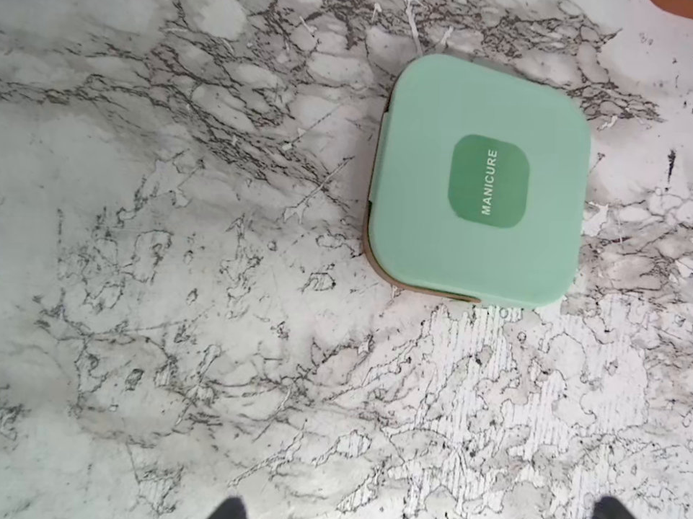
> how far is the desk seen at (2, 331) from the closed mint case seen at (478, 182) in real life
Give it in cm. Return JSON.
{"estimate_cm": 21.2}
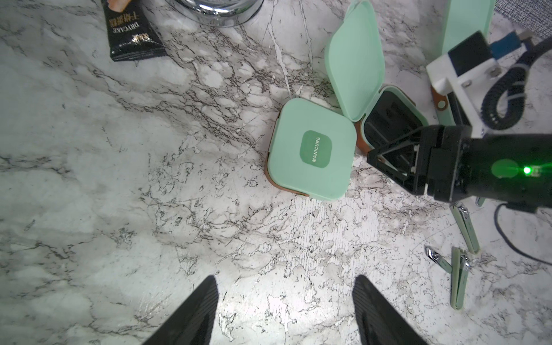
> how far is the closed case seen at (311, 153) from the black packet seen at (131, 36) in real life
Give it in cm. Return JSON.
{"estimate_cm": 22.5}
